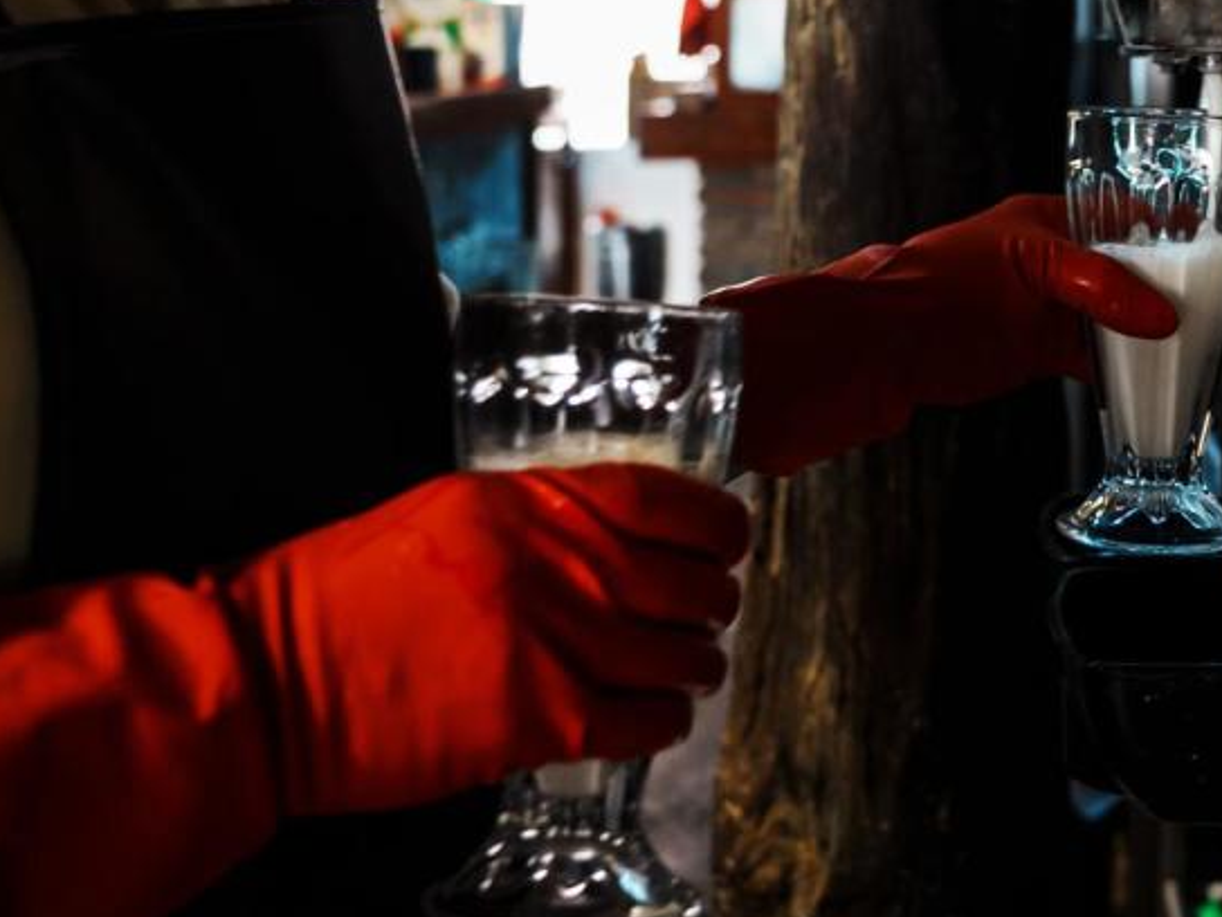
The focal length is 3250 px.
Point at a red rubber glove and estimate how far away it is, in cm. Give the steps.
Position in the image: (924, 331)
Edge pixels: (740, 394), (1122, 268)
Size in pixels = √((1122 − 740)² + (394 − 268)²) = 402 px
True size ≈ 15.8 cm
Distance = focal length × true size ÷ size in pixels = 3250 × 15.8 ÷ 402 = 127.7 cm
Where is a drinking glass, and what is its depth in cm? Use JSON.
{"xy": [582, 421], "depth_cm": 98.7}
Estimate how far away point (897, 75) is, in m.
1.700
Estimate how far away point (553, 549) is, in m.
0.980
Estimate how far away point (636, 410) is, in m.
0.984
